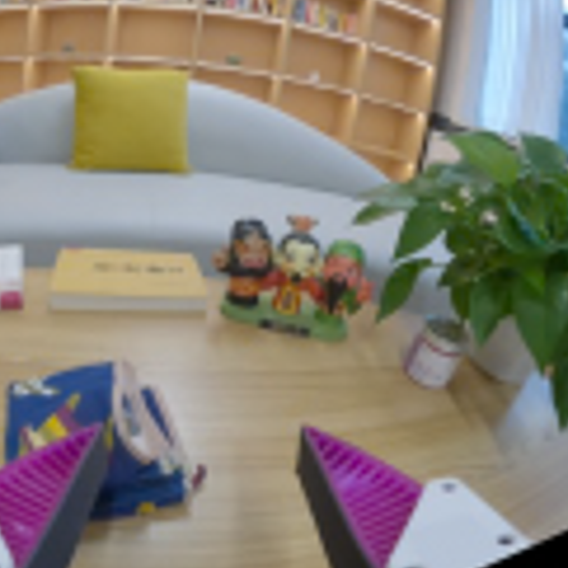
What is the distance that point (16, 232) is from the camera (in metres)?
0.76

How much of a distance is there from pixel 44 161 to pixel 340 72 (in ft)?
7.63

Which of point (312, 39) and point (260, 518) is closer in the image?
point (260, 518)

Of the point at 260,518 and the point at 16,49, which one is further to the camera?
the point at 16,49

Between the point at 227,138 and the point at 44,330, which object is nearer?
the point at 44,330

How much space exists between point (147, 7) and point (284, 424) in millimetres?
2684

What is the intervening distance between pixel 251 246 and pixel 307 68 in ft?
8.67

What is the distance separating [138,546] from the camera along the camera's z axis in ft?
0.78

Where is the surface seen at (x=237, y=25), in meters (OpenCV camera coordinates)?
(-0.243, -1.750, 2.385)

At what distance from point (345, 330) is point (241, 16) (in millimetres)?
2505

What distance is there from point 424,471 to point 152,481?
0.871ft

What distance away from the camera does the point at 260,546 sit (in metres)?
0.27

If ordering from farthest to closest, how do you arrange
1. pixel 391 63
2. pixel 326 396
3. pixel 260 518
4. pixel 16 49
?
pixel 391 63 > pixel 16 49 > pixel 326 396 > pixel 260 518

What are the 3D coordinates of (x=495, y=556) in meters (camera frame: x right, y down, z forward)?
(0.052, 0.061, 0.067)

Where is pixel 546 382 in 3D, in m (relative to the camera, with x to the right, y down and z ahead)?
(0.456, 0.164, 0.569)

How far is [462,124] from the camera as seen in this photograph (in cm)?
274.0

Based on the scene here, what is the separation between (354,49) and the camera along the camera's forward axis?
2.62 metres

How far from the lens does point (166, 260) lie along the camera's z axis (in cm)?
58.2

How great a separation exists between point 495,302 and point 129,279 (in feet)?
1.50

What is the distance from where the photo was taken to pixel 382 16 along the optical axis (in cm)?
258.6

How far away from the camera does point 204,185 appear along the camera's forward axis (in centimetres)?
125.6

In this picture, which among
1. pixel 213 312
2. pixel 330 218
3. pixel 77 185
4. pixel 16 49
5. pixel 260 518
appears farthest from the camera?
pixel 16 49

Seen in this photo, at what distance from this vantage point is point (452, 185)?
443mm
